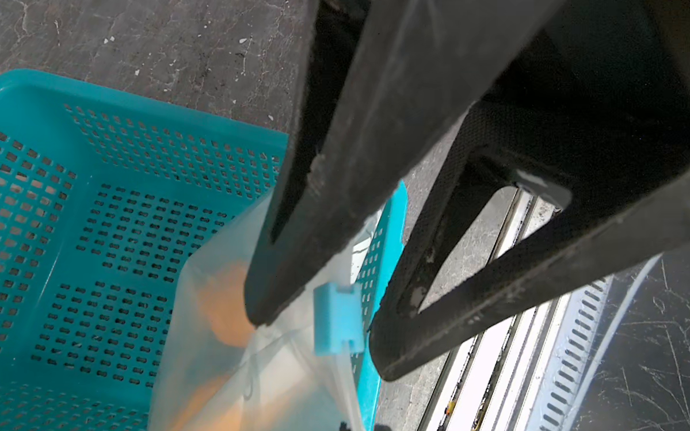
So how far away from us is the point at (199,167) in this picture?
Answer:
Roughly 14.8 inches.
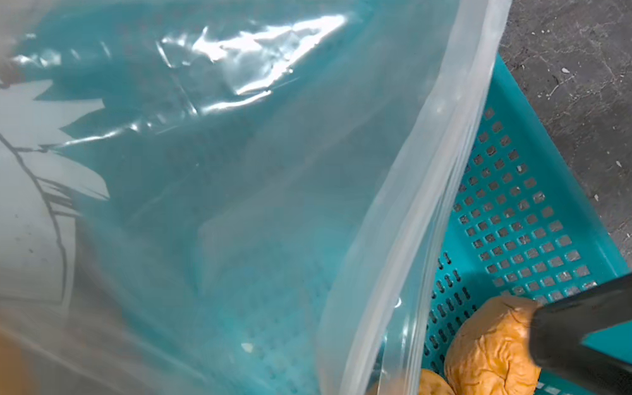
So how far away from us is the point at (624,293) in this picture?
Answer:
Roughly 5.2 inches.
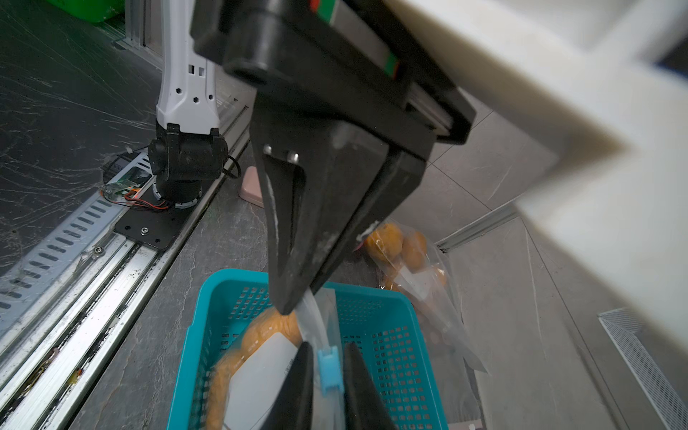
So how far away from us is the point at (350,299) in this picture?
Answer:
Roughly 15.2 inches.
